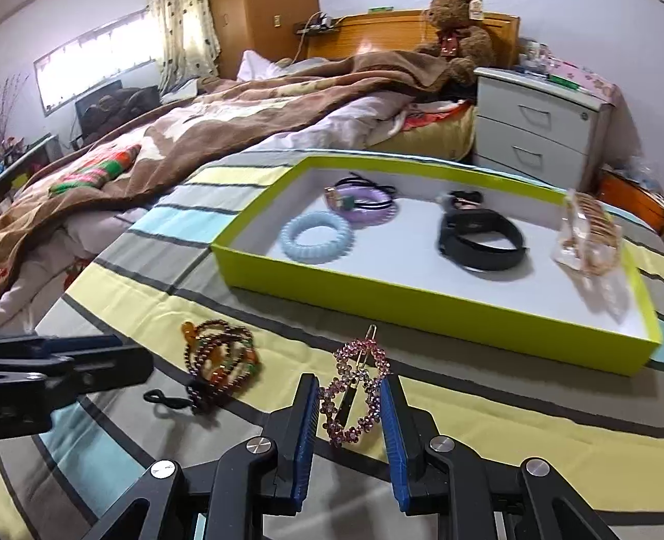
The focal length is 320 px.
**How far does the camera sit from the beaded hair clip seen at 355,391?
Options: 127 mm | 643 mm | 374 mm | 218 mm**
127 mm

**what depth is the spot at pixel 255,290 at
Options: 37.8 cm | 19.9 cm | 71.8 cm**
19.9 cm

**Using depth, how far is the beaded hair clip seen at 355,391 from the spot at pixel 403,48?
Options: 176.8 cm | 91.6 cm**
176.8 cm

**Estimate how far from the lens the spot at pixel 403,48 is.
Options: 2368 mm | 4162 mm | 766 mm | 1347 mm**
1347 mm

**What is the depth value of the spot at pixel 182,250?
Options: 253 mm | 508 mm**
253 mm

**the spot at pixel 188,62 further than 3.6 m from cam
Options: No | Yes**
No

